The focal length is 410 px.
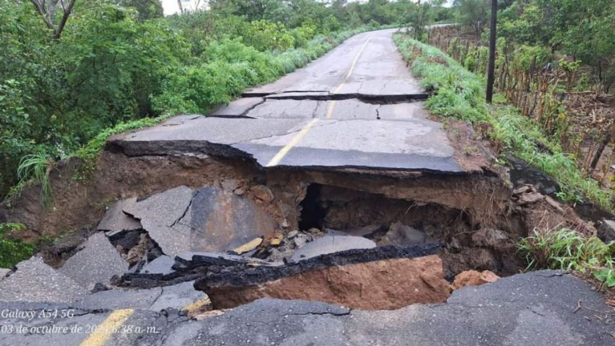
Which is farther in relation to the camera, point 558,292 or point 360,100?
point 360,100

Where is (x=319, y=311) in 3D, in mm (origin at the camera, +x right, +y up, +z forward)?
(89, -1018, 3031)

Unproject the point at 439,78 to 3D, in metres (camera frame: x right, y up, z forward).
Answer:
(3.54, 2.54, 11.06)

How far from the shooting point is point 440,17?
59.9m

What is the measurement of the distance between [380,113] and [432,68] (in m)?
5.19

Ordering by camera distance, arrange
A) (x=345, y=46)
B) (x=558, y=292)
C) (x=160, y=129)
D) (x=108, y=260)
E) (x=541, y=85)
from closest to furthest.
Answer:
(x=558, y=292) < (x=108, y=260) < (x=160, y=129) < (x=541, y=85) < (x=345, y=46)

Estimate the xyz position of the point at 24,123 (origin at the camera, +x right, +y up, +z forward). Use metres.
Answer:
(-4.29, 0.75, 6.25)

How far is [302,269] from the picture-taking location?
3.45 meters

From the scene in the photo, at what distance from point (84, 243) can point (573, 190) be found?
6.99 m

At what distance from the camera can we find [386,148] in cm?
630

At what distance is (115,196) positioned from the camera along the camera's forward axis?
607 cm

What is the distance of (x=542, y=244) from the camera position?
4.59 metres

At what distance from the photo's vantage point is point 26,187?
19.2 feet

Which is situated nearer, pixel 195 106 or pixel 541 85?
pixel 195 106

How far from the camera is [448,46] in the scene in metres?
25.8

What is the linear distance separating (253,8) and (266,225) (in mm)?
28434

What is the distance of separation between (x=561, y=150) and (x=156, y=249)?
8.55 m

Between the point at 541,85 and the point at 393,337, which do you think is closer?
the point at 393,337

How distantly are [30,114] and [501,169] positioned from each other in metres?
7.56

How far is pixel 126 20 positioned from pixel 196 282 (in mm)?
6738

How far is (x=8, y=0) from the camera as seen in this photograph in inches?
297

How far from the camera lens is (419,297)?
11.4 ft

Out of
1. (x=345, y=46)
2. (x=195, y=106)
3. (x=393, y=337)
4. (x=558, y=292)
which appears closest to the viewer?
(x=393, y=337)
